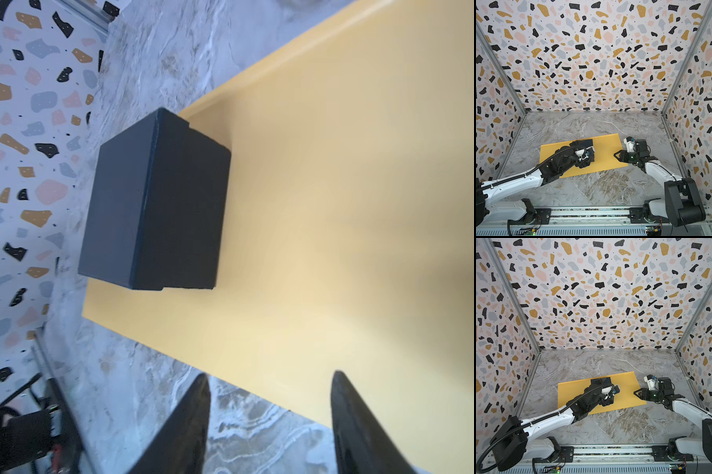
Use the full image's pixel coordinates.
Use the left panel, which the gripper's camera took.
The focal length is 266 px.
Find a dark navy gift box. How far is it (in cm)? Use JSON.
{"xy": [151, 200], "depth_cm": 19.6}
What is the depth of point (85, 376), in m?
0.411
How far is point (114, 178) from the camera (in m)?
0.238
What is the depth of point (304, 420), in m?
0.171
